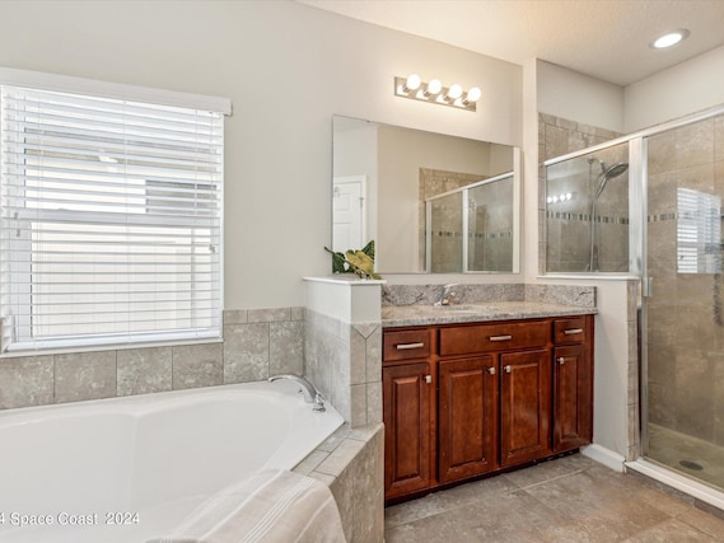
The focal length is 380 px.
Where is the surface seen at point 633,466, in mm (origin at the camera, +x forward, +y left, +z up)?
(2023, -1448, -1040)

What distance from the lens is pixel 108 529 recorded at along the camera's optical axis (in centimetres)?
138

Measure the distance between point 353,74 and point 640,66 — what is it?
214cm

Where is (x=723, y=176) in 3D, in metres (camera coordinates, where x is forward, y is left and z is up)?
(2.18, -2.08, 0.55)

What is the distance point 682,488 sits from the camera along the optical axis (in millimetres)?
1811

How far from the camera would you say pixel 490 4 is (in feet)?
6.90

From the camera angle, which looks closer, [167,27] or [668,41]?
[167,27]

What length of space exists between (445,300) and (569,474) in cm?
113

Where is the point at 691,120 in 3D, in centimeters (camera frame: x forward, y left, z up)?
(189, -164, 76)

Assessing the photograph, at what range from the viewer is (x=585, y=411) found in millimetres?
2198

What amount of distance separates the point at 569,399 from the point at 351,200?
1672 mm

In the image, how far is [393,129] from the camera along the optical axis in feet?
7.60

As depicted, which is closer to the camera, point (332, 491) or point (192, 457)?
point (332, 491)

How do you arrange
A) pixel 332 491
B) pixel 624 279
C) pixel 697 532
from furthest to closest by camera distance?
1. pixel 624 279
2. pixel 697 532
3. pixel 332 491

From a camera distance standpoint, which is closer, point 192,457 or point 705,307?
point 192,457

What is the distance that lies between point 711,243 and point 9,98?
3.54m

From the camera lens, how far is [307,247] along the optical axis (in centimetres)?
211

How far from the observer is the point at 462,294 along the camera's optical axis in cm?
249

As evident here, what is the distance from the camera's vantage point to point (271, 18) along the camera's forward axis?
2.03 meters

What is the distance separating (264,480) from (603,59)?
325 cm

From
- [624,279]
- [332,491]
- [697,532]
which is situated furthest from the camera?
[624,279]

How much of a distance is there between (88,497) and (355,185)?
1.84 m

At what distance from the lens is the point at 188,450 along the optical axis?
163cm
